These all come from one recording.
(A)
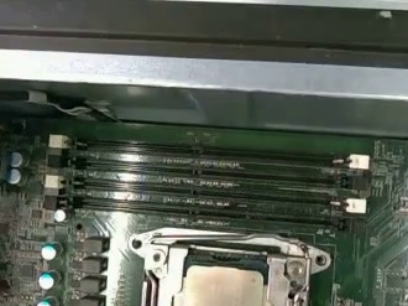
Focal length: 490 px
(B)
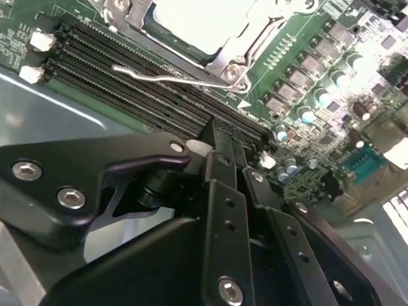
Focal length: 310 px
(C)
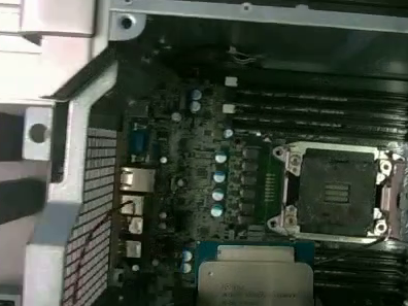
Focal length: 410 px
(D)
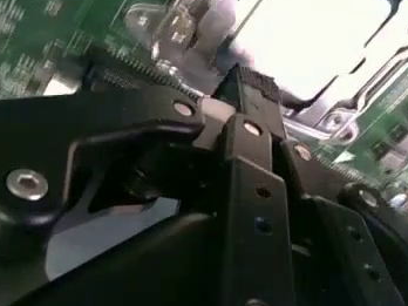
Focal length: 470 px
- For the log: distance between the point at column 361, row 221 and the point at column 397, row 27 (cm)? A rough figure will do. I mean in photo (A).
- 16cm
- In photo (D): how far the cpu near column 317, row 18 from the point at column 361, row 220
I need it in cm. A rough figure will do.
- 7cm
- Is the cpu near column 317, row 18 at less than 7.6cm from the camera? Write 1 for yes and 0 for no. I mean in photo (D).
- 0
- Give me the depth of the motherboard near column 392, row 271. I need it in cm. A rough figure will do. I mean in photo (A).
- 24cm
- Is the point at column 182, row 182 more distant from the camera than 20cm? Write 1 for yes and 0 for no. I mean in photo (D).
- 0
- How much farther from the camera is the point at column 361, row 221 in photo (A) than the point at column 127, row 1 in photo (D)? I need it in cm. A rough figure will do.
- 9cm
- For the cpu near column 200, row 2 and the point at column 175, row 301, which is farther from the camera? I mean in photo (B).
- the cpu near column 200, row 2
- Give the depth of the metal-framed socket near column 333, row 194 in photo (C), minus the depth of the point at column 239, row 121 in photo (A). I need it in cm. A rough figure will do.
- 8cm
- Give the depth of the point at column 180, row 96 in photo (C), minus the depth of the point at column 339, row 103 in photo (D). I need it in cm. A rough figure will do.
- 15cm
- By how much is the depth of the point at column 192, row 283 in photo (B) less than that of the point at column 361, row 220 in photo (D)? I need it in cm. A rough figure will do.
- 3cm
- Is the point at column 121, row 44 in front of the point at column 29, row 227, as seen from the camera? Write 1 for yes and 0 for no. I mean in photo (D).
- 0
